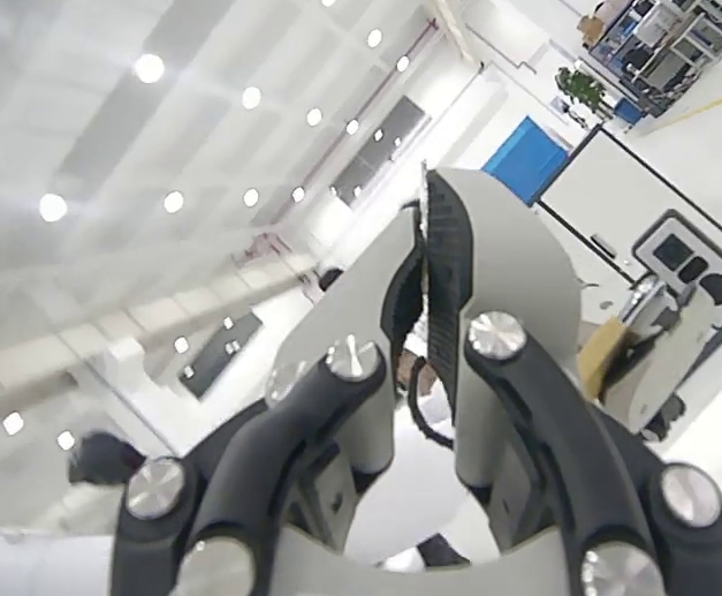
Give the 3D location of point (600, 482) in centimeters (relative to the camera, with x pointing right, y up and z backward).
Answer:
(3.3, -2.5, -7.8)

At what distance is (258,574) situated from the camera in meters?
0.073

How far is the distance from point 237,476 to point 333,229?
26.446ft

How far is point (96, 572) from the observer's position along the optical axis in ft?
1.769

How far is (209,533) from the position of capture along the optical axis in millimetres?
78

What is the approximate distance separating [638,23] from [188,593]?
273.45 inches

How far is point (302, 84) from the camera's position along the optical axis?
21.052 feet

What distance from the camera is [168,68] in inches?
186.17

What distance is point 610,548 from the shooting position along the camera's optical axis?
0.071 meters

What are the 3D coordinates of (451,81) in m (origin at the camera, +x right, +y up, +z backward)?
(1.304, 2.999, -7.249)

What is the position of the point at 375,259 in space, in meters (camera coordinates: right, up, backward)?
(0.004, 0.009, -0.123)

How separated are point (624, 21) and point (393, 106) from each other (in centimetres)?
306.8

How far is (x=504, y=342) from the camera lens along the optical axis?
0.314 ft

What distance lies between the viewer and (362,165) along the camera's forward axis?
756.9 centimetres

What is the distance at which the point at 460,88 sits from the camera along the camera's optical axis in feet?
23.734

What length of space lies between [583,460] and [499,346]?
23mm

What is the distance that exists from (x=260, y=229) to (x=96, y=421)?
122.93 inches
